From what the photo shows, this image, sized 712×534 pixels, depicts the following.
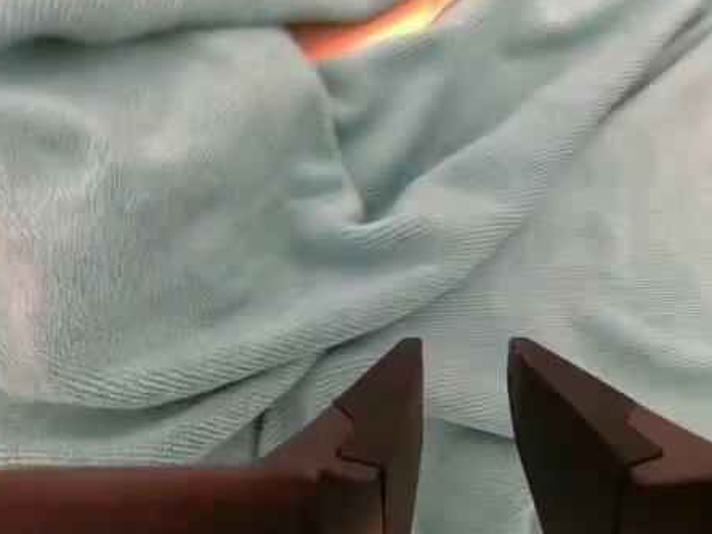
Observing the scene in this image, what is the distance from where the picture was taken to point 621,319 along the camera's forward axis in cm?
17.6

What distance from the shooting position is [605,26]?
205 mm

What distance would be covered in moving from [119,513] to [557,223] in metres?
0.182

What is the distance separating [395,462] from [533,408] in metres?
0.031

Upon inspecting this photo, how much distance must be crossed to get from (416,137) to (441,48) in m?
0.036

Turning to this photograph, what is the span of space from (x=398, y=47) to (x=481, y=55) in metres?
0.034

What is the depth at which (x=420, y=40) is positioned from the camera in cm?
18.9

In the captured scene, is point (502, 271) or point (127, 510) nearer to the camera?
point (127, 510)

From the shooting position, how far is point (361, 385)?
0.267ft

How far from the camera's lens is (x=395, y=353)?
9.6 cm

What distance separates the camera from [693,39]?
0.219 meters

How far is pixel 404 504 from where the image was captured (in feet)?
0.245

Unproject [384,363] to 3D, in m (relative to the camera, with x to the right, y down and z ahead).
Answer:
(0.005, 0.017, 0.091)

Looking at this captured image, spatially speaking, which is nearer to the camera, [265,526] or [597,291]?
[265,526]

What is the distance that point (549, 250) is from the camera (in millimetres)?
185

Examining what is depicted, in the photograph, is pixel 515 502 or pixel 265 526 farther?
pixel 515 502

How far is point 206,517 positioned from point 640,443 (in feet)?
0.164

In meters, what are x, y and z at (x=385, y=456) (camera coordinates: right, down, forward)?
(0.004, 0.022, 0.061)

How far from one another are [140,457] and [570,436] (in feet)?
0.382

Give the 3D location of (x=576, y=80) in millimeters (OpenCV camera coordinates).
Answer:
(87, -73, 195)

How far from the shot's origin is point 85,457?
0.141m
